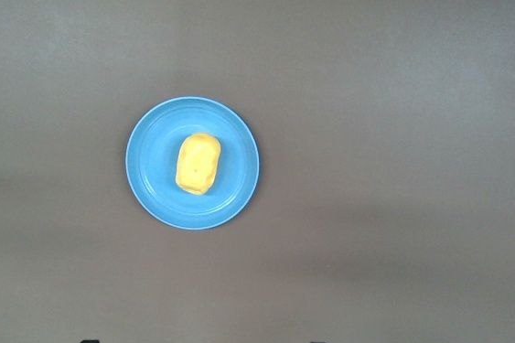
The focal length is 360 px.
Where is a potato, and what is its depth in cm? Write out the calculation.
Pixel: (198, 164)
Edges: (191, 193), (203, 132)
Size in the image = sqrt((203 - 191)^2 + (193 - 132)^2) = 62 px
Real size: about 8.9 cm
Distance = focal length * real size / size in the image = 360 * 8.9 / 62 = 51.7 cm
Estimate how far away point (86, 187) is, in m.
0.563
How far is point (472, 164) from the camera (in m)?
0.550
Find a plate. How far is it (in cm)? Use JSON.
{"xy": [152, 178], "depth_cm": 55.1}
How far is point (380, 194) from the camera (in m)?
0.564
